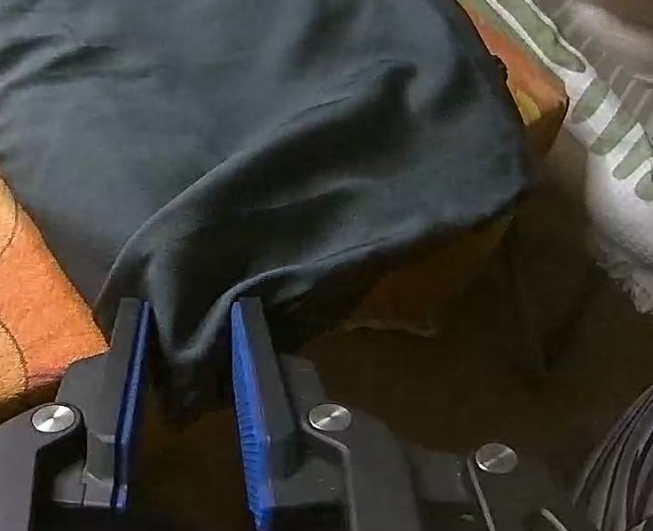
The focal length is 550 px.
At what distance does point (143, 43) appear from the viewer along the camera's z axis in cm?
17.8

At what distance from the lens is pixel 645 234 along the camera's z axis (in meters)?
0.489

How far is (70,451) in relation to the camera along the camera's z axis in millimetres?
70

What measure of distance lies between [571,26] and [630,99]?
10.4 centimetres

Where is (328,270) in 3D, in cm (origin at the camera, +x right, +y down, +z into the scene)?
(0.1, 0.1, 14.3)

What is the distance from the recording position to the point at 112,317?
13.1 centimetres

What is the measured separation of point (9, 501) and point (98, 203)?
0.099 metres

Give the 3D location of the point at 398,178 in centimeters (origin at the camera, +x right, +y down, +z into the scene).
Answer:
(2.5, -2.8, 18.1)

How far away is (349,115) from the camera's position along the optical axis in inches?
7.07

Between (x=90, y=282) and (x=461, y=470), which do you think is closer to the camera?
(x=461, y=470)

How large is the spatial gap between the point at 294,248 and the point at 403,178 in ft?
0.170

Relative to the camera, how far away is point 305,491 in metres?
0.073

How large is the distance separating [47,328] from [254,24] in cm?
14.1

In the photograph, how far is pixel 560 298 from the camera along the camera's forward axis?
25.76 inches

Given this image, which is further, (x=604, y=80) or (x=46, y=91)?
(x=604, y=80)

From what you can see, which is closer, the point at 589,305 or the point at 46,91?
the point at 46,91

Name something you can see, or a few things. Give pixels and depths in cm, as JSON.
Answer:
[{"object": "dark charcoal cloth pants", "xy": [220, 81], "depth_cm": 18.1}]

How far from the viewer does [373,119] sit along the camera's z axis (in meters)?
0.187
